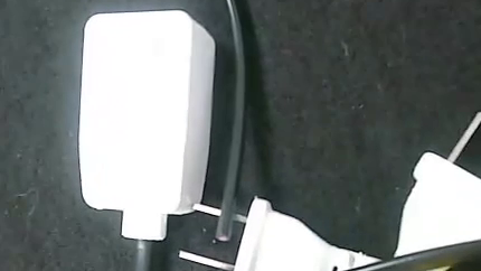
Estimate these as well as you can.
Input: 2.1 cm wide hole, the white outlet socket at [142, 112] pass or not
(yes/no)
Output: no
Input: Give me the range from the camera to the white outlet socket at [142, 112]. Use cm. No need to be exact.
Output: 13 cm
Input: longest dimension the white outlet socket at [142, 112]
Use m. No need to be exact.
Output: 0.06 m
